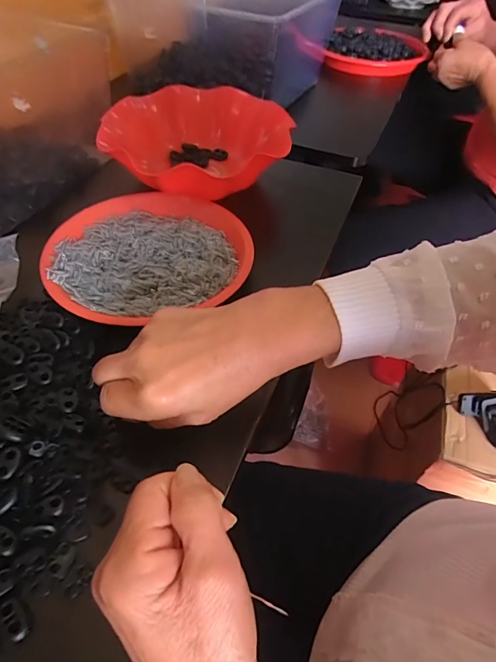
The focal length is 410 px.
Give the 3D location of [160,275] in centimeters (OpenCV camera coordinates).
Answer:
(-8.2, -5.2, 38.4)

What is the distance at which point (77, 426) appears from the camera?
28.5 centimetres

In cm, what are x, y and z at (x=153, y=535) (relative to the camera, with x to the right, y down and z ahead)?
(-4.4, 9.4, 18.7)

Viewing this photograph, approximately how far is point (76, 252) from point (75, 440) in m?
0.190

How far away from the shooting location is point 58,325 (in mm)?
343

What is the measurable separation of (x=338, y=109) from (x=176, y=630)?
0.988 metres

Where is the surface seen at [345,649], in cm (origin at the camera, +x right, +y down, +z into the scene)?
(7.1, 23.1, 29.6)

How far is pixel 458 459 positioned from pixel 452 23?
0.789m

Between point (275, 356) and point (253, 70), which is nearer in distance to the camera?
point (275, 356)

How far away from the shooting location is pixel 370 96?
2.867ft

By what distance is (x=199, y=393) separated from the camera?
0.811 ft

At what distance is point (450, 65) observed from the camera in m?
0.765

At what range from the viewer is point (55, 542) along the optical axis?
0.804 feet

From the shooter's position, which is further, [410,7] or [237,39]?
[410,7]

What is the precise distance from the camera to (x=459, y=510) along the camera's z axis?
1.256 ft

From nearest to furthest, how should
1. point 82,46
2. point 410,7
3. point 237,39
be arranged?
point 82,46
point 237,39
point 410,7

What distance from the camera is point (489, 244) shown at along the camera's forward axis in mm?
272

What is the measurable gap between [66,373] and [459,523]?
356 millimetres

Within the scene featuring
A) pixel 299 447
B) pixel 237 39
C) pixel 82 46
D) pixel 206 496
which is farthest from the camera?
pixel 299 447

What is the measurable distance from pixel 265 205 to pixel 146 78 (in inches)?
12.46

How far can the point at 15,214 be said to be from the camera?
441 millimetres

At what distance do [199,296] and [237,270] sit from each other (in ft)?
0.150
